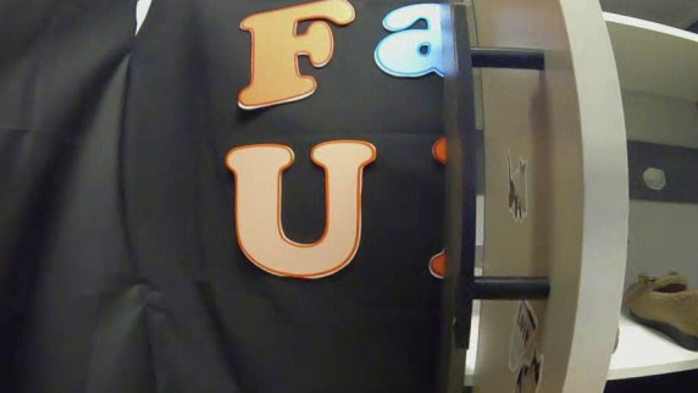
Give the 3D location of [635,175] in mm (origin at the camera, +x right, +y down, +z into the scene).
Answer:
(526, -64, 584)

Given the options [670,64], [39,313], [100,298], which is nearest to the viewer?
[670,64]

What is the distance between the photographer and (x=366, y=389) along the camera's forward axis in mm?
777

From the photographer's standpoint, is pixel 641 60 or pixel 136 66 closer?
pixel 641 60

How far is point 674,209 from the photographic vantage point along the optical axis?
56.0 cm

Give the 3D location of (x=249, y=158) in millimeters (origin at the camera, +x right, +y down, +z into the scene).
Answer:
(-218, -99, 835)

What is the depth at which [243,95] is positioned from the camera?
85.6cm

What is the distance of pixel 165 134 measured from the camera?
2.851 ft

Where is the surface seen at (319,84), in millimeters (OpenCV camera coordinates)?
(-67, -280, 827)

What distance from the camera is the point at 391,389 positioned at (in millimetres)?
767

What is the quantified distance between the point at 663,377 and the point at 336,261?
740mm

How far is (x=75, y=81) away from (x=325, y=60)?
1.971 feet

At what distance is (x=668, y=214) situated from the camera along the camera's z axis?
1.844 ft

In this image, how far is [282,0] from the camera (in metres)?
0.89

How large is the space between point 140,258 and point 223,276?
21.2 centimetres

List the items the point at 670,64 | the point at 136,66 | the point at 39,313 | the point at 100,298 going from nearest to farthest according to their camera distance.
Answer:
the point at 670,64, the point at 39,313, the point at 100,298, the point at 136,66

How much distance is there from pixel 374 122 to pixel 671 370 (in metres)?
0.71

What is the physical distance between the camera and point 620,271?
0.10 m

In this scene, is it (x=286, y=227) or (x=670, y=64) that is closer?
(x=670, y=64)

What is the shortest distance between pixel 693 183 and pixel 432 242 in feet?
1.89

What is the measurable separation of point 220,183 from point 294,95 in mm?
280

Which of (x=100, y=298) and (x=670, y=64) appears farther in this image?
(x=100, y=298)

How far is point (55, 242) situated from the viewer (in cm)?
65.7
